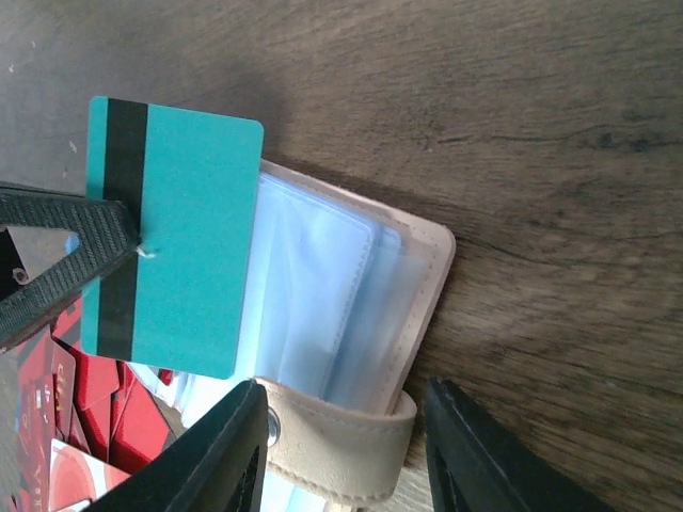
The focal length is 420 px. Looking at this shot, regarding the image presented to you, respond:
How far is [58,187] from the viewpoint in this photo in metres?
0.28

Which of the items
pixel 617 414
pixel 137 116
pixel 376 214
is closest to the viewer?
pixel 617 414

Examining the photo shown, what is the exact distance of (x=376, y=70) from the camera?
11.4cm

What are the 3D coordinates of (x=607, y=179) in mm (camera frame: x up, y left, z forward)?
(15, -51, 79)

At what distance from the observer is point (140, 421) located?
190 millimetres

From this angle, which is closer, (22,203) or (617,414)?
(617,414)

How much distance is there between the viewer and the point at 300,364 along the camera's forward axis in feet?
0.37

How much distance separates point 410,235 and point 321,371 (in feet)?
0.14

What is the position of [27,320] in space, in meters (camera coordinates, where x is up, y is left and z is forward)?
(-0.020, 0.095, 0.125)

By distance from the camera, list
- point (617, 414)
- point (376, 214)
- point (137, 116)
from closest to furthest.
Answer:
point (617, 414), point (376, 214), point (137, 116)

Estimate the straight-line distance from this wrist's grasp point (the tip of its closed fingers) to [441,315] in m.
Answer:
0.03

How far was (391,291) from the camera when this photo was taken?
98mm

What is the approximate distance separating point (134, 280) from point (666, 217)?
13.9cm

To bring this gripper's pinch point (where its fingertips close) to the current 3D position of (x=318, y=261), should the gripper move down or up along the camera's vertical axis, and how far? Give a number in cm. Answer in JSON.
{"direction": "up", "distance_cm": 3.3}

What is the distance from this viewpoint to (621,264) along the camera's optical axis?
0.252ft

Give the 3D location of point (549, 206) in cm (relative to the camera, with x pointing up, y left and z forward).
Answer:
(1.0, -4.3, 8.5)

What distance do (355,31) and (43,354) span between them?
26.8cm

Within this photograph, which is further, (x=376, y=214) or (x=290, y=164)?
(x=290, y=164)

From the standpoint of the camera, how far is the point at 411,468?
10.3 centimetres

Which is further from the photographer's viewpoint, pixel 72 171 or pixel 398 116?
pixel 72 171

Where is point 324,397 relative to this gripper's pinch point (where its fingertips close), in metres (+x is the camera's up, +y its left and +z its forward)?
(-0.002, 0.005, 0.011)

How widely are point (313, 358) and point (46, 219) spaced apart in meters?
0.09

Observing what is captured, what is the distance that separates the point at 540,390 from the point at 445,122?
64mm

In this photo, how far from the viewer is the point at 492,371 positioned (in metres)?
0.09

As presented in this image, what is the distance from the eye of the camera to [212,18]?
0.17m

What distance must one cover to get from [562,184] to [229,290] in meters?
0.10

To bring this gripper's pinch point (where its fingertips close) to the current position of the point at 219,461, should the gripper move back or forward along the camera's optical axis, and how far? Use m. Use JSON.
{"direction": "back", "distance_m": 0.029}
